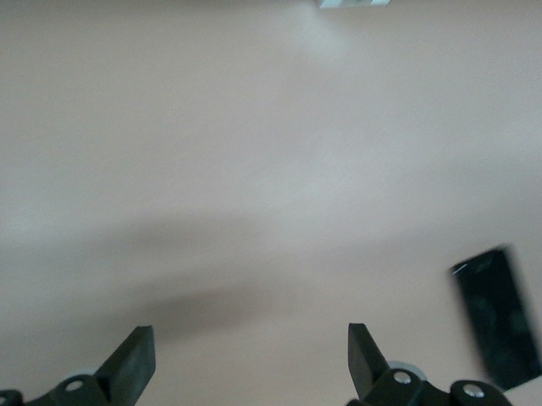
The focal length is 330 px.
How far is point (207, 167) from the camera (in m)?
0.331
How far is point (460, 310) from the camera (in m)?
0.372
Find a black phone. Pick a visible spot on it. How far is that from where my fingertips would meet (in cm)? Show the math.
Where the fingertips would meet: pixel (253, 330), depth ≈ 16.4 cm
Black phone: pixel (484, 277), depth ≈ 37.6 cm
Forward = object depth - fingertip depth = 37.6 - 16.4 = 21.2 cm
Right of the fingertips ≈ 25.4 cm
Down from the fingertips ≈ 1.9 cm
Straight-line distance = √(forward² + right² + down²) = √(21.2² + 25.4² + 1.9²) = 33.1 cm
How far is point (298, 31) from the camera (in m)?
0.340
